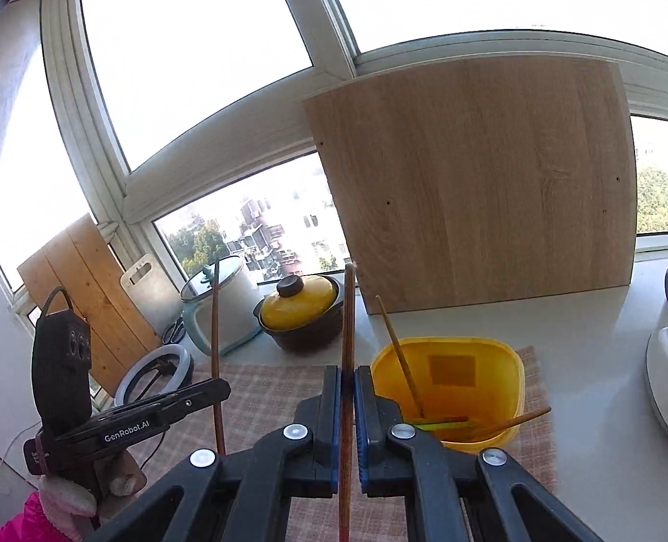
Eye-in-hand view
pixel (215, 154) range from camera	54.5 centimeters
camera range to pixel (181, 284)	84.3 centimeters
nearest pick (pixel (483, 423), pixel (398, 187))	pixel (483, 423)
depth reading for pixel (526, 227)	40.2 centimeters
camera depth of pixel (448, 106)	36.5 centimeters
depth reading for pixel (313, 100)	42.0 centimeters
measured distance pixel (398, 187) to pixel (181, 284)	71.9 centimeters
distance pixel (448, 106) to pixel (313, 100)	20.7 centimeters
